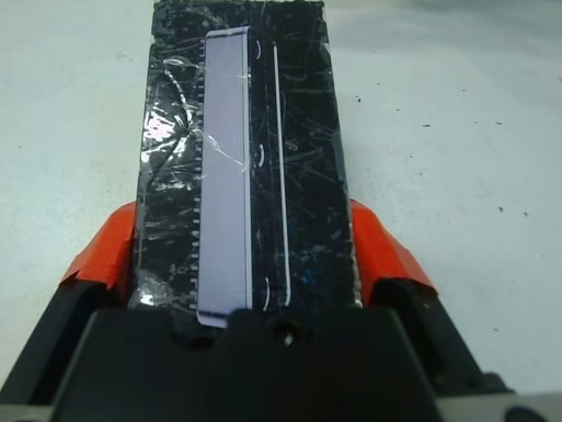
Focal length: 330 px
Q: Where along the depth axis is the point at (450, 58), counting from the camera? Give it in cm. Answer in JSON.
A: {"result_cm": 21.1}
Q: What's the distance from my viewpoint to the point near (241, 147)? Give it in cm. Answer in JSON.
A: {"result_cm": 10.5}
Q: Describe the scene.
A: A gripper with two padded fingers holds a dark rectangular object that looks wrapped in shiny, wrinkled clear plastic. The object has a long pale panel and thin white lines on its face. Behind it is a pale surface with scattered dark specks.
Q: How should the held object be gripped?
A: Firmly by its two long sides.
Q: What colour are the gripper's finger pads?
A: The finger pads are orange-red.
